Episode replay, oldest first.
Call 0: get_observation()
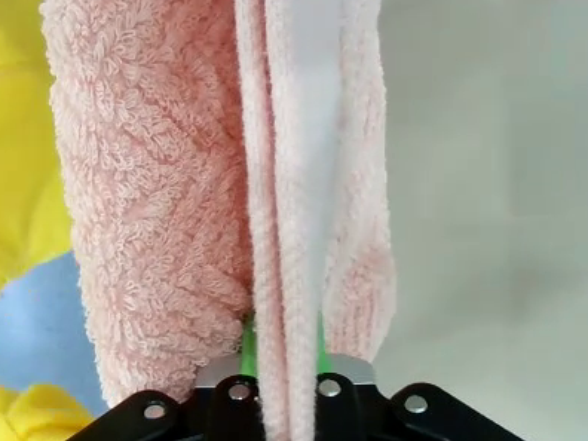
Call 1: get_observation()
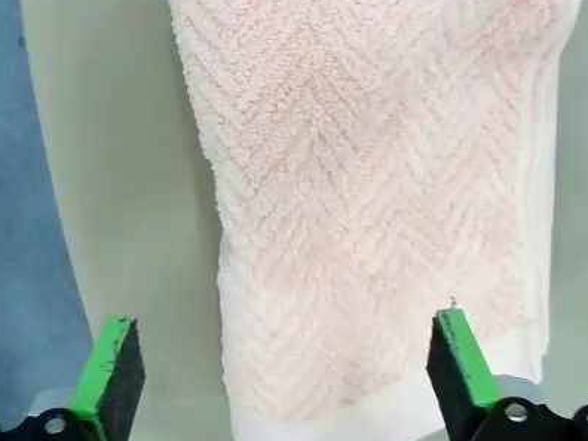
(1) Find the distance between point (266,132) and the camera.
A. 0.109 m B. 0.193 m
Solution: B
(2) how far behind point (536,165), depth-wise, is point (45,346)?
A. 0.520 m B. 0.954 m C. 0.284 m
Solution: B
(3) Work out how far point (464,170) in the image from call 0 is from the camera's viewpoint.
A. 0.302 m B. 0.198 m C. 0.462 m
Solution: C
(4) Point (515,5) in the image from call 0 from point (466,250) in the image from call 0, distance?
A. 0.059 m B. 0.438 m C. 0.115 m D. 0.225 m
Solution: D
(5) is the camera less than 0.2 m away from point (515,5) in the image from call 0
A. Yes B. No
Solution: B
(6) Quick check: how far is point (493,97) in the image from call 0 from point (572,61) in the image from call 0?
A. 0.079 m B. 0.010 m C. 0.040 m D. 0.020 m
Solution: A
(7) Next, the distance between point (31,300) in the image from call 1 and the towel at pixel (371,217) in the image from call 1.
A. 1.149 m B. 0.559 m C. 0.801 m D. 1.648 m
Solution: A
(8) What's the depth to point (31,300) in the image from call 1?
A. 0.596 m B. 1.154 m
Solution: B
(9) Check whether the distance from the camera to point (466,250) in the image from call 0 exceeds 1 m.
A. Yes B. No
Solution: B
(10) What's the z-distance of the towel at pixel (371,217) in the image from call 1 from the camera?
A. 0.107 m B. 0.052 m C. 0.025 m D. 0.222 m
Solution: D
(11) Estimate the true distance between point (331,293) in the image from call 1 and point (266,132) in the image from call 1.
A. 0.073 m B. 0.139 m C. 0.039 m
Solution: A
